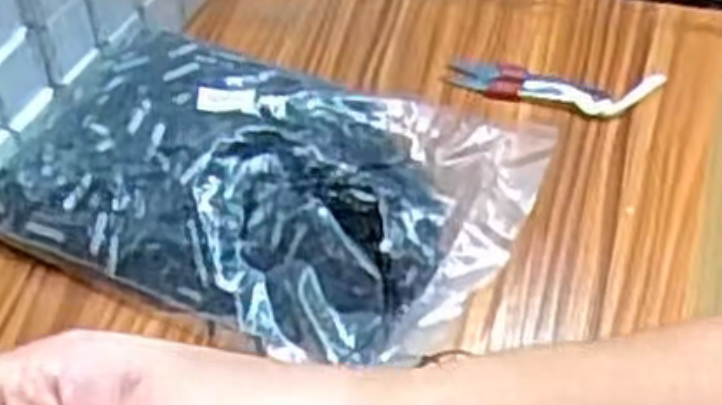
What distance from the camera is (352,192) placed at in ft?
2.15

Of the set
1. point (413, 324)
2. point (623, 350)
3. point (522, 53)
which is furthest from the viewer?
point (522, 53)

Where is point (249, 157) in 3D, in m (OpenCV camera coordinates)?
(-0.059, -0.024, 0.659)

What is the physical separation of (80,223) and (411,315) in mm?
187

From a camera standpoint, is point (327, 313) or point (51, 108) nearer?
point (327, 313)

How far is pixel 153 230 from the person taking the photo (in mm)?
657

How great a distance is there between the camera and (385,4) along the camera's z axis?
814 mm

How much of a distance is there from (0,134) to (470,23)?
320 mm

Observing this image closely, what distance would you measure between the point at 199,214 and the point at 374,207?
0.09m

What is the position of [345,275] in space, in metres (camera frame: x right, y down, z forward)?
(-0.008, 0.037, 0.634)

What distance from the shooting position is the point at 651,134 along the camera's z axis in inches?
29.42

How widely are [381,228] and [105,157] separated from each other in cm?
15.6

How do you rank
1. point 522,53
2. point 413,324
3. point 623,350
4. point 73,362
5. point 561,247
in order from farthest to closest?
point 522,53
point 561,247
point 413,324
point 623,350
point 73,362

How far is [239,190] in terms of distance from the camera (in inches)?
25.79

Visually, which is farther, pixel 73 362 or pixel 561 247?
pixel 561 247

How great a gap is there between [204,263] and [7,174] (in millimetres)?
125

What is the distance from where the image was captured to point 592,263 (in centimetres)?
67.6

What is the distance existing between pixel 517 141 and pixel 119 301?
0.768 ft

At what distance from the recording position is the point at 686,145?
0.74 metres

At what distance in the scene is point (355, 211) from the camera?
2.120 feet

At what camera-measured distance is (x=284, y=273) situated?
644mm

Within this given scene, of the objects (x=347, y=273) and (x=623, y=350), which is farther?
(x=347, y=273)

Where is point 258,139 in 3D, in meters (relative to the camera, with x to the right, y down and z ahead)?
(-0.055, -0.034, 0.661)
